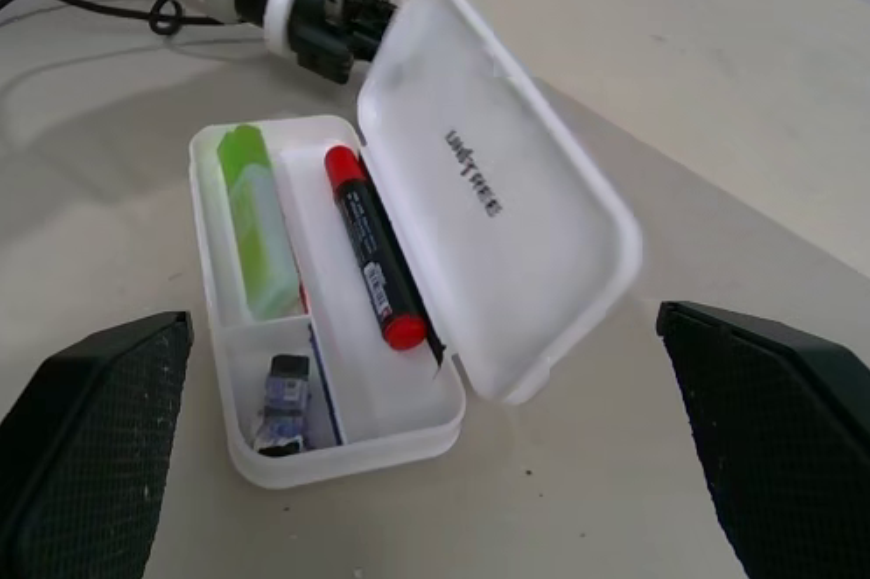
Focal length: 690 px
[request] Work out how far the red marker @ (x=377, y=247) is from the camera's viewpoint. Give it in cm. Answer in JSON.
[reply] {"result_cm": 29.4}
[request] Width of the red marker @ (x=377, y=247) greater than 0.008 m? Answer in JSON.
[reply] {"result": true}
